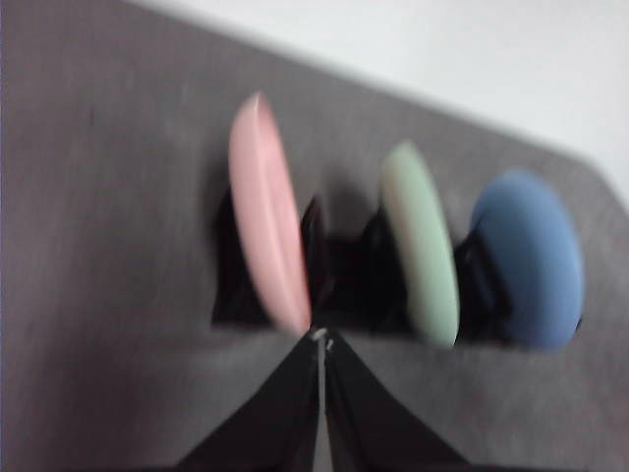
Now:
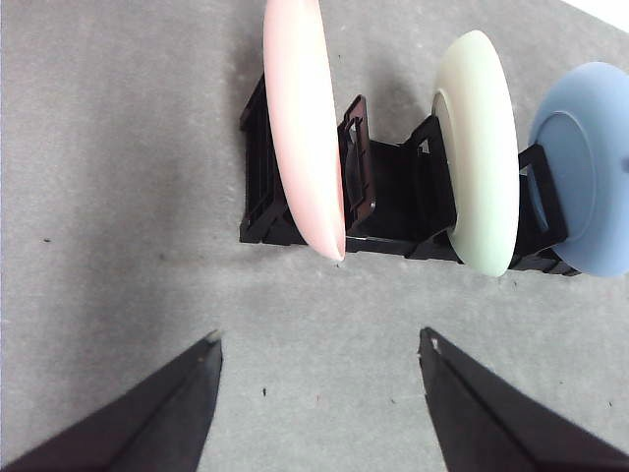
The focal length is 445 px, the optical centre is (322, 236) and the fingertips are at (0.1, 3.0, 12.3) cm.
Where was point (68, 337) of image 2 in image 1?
[46, 418]
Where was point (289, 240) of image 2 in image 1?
[258, 322]
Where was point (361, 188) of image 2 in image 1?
[320, 270]
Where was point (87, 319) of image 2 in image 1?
[66, 399]
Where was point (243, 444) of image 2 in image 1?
out of view
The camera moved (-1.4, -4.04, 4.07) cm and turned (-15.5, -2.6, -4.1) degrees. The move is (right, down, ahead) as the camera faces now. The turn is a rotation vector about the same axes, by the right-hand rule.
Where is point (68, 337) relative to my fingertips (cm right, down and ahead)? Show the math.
Same point in image 1: (46, 418)
Lens distortion: small
With the camera's turn undone = (46, 418) rotated by (15.5, 2.6, 4.1) degrees = (82, 269)
Disparity in y = 269 - 337 = -68 px
Pixels from centre = 269 - 236 = 33 px
Depth = (focal length × move down - pixels from centre × move ahead) / disparity = (445 × (-4.04) - 33 × 4.07) / (-68) = (-1797.8 - 134.31) / (-68) = -1932.11 / (-68) = 28.4 cm
Right of the camera = (x - centre x) × depth / focal length = (68 - 322) × 28.4 / 445 = -16.2 cm
Down from the camera = (y - centre y) × depth / focal length = (337 - 236) × 28.4 / 445 = 6.4 cm
Offset = (right, down, depth) - fingertips = (-16.2, 6.4, 28.4) - (0.1, 3.0, 12.3) = (-16.3, 3.4, 16.1) cm
Between the fingers? no
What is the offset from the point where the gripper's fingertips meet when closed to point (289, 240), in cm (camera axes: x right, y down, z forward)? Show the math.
Same point in image 1: (258, 322)
Lens distortion: small
With the camera's turn undone = (258, 322) rotated by (15.5, 2.6, 4.1) degrees = (278, 196)
Disparity in y = 196 - 240 = -44 px
Pixels from centre = 196 - 236 = -40 px
Depth = (focal length × move down - pixels from centre × move ahead) / disparity = (445 × (-4.04) - (-40) × 4.07) / (-44) = (-1797.8 - (-162.8)) / (-44) = -1635 / (-44) = 37.2 cm
Right of the camera = (x - centre x) × depth / focal length = (289 - 322) × 37.2 / 445 = -2.8 cm
Down from the camera = (y - centre y) × depth / focal length = (240 - 236) × 37.2 / 445 = 0.3 cm
Offset = (right, down, depth) - fingertips = (-2.8, 0.3, 37.2) - (0.1, 3.0, 12.3) = (-2.9, -2.7, 24.9) cm
Between the fingers? no
